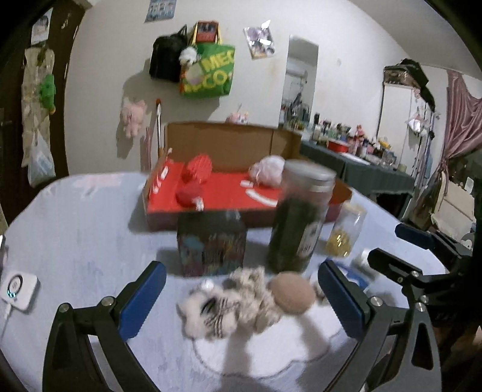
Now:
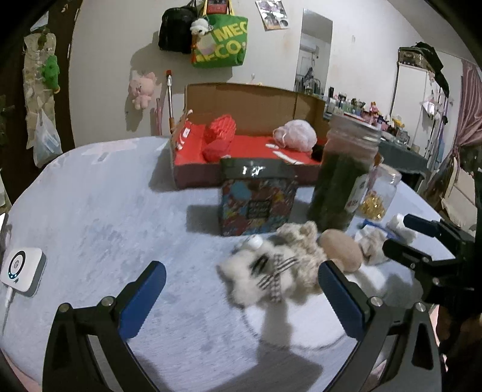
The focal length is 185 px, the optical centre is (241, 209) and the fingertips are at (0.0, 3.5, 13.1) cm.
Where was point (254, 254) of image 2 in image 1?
[205, 296]
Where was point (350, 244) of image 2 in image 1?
[301, 287]
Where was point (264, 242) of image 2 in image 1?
[215, 287]
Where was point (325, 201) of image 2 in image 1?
[280, 247]
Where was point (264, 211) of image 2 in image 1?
[218, 258]
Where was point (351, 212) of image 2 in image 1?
[304, 256]
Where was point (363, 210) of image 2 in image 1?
[327, 248]
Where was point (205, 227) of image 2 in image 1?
[170, 268]
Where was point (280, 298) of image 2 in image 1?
[222, 335]
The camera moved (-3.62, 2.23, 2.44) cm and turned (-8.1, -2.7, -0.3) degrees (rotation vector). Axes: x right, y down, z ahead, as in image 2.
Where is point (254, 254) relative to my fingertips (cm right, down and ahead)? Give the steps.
Match in image 1: (205, 296)
Lens distortion: too large to triangulate
Estimated depth ≈ 14.3 cm
Right of the camera = (x - centre x) * depth / focal length = (254 - 241) * 14.3 / 185 = 1.0 cm
Down from the camera = (y - centre y) * depth / focal length = (254 - 209) * 14.3 / 185 = 3.5 cm
Offset = (right, down, depth) - fingertips = (1.0, 3.5, 14.3) - (0.0, 3.5, 13.1) = (1.0, 0.0, 1.2) cm
Between the fingers? maybe
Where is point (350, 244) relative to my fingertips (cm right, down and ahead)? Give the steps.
Match in image 1: (301, 287)
Lens distortion: too large to triangulate
Estimated depth ≈ 15.8 cm
Right of the camera ≈ 10.8 cm
Down from the camera ≈ 3.5 cm
Offset = (right, down, depth) - fingertips = (10.8, 3.5, 15.8) - (0.0, 3.5, 13.1) = (10.8, 0.0, 2.7) cm
Between the fingers? no
